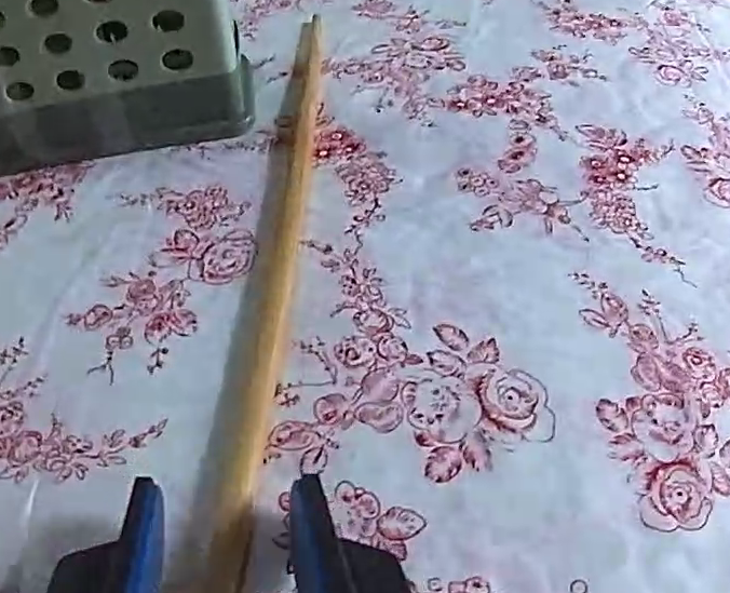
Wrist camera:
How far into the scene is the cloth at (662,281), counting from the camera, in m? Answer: 0.172 m
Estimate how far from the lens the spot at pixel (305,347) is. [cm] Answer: 15.5 cm
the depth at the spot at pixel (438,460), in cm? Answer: 13.6 cm
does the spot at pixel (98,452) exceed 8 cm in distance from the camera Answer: Yes
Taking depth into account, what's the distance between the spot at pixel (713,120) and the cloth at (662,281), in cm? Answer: 10.3 cm
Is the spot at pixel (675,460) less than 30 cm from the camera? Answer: Yes
